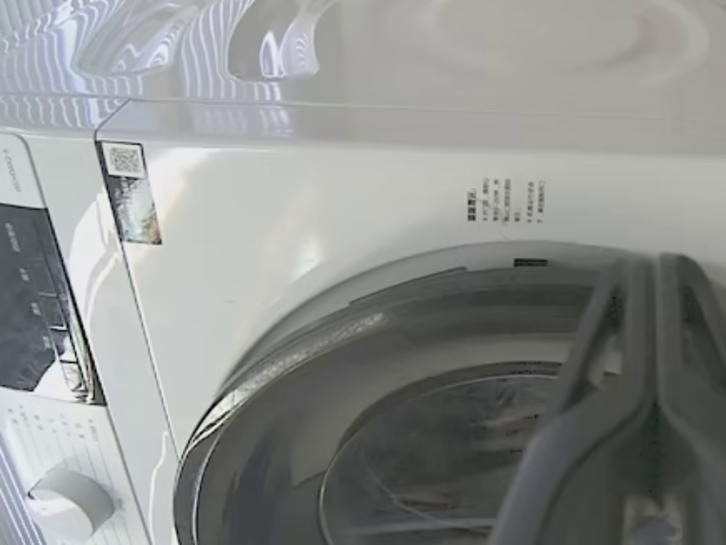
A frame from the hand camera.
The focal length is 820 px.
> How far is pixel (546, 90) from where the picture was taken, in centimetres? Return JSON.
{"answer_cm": 50.0}
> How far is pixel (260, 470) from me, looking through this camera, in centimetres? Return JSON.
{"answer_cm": 59.2}
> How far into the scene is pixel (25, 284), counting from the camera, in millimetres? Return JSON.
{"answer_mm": 588}
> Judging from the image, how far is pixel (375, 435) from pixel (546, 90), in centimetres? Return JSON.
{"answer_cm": 26.3}
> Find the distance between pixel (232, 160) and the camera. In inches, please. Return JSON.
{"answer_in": 19.2}
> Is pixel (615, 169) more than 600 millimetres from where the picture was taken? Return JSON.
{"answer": false}
